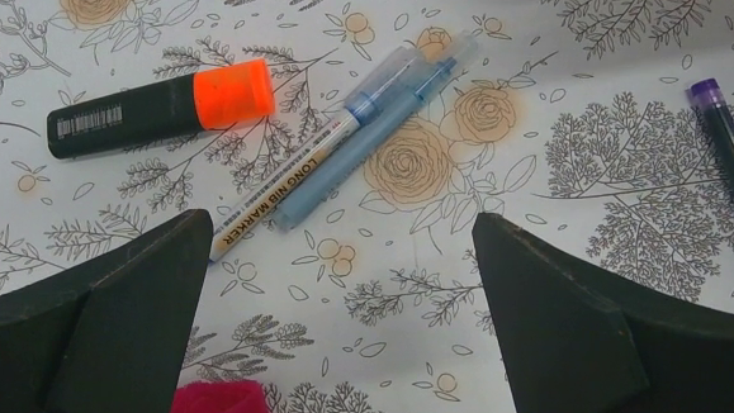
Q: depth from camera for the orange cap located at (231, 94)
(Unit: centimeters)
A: About 22 centimeters from the camera.
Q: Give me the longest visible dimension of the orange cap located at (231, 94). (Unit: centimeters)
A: Roughly 3 centimeters.
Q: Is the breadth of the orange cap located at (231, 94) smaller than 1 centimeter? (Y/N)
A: N
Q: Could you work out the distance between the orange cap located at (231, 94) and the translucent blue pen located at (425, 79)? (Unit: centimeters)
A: It comes to 9 centimeters.
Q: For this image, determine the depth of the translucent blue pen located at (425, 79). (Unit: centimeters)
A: That's 22 centimeters.
